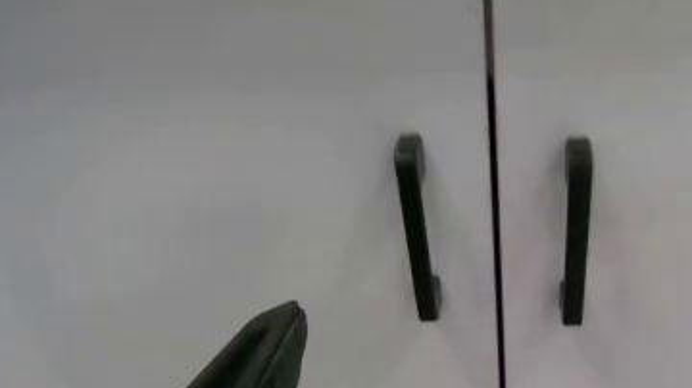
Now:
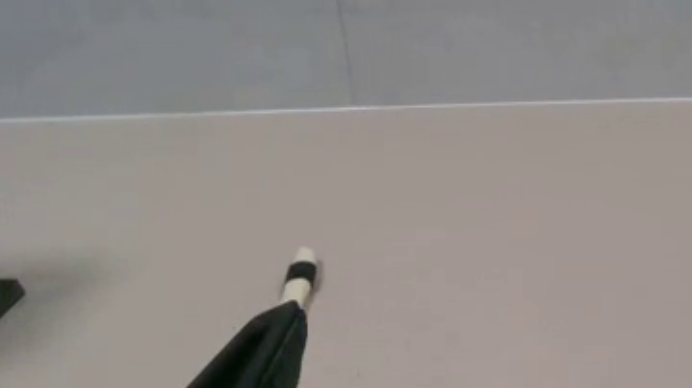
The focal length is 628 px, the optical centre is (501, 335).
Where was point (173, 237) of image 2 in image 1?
out of view
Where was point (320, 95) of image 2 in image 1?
out of view
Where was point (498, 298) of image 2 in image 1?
out of view
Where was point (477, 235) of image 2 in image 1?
out of view
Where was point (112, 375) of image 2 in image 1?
out of view
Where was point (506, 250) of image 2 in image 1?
out of view
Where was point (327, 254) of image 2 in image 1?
out of view
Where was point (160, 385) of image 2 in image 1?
out of view
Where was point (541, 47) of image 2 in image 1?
out of view
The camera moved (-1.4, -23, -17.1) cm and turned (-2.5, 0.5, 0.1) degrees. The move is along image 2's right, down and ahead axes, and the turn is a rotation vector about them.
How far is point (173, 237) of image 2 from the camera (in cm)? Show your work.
Same point in image 1: out of view, so can't triangulate
Estimated depth ≈ 53.8 cm
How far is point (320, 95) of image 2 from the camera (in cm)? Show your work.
Same point in image 1: out of view, so can't triangulate
Estimated depth ≈ 83.0 cm
